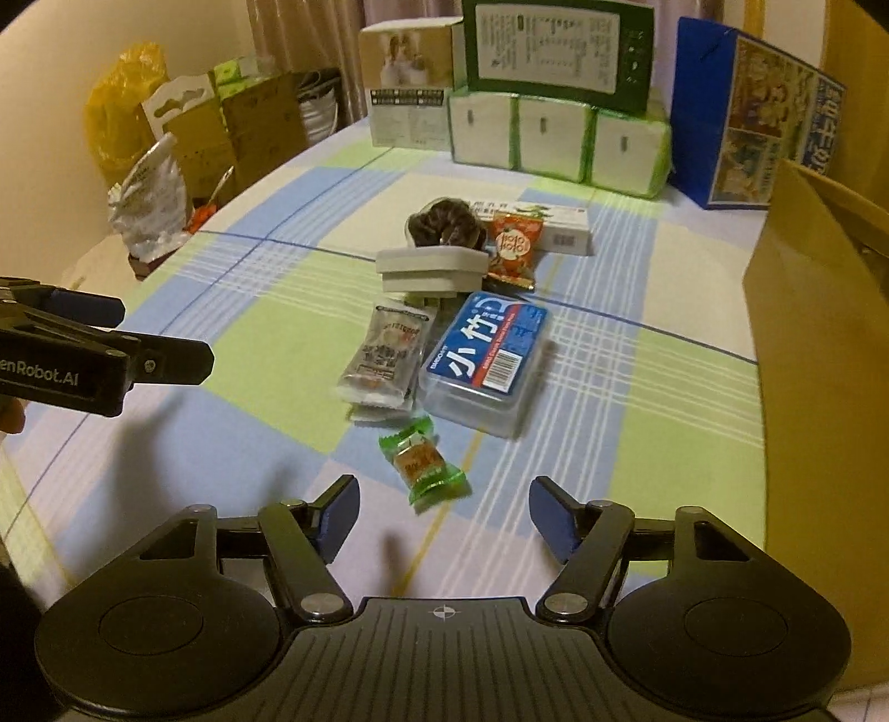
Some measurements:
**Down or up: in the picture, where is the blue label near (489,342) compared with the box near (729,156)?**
down

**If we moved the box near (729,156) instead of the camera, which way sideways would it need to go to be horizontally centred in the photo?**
left

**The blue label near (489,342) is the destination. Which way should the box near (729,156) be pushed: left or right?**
left

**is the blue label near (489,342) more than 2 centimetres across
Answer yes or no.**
yes

